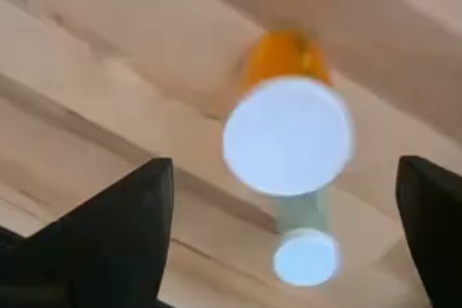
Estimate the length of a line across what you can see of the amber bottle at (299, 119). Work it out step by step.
Actual size ~ 4.0 cm
Edges: (240, 100), (350, 136)
Size in pixels = sqrt((350 - 240)**2 + (136 - 100)**2) = 116 px
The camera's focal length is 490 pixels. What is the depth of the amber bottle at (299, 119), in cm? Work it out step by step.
Distance from the camera = focal length * actual size / size in pixels = 490 * 4.0 / 116 = 16.9 cm
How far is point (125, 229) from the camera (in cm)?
7.5
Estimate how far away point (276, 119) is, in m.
0.171
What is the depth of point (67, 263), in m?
0.061
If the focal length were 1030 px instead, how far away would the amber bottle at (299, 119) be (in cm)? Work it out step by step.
Distance from the camera = focal length * actual size / size in pixels = 1030 * 4.0 / 116 = 35.5 cm
